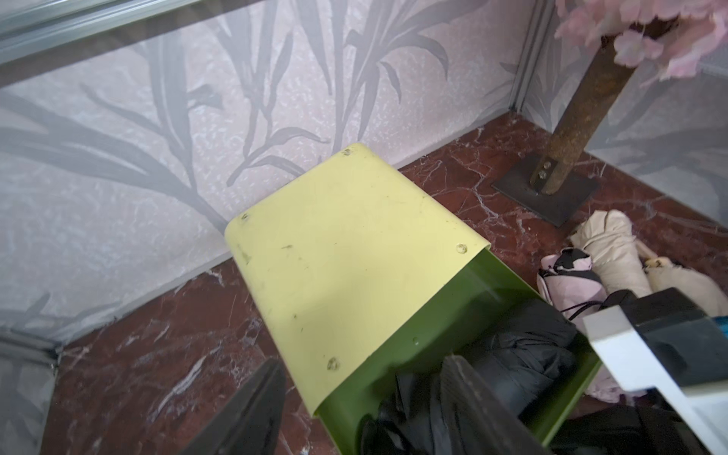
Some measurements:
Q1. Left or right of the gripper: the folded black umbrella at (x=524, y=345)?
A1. It's right for the folded black umbrella at (x=524, y=345).

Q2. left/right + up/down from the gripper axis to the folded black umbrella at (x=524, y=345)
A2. The in-plane displacement from the gripper axis to the folded black umbrella at (x=524, y=345) amounts to 12.2 cm right and 7.4 cm down.

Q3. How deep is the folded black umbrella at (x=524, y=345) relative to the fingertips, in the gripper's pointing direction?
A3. The folded black umbrella at (x=524, y=345) is 7.1 cm ahead.

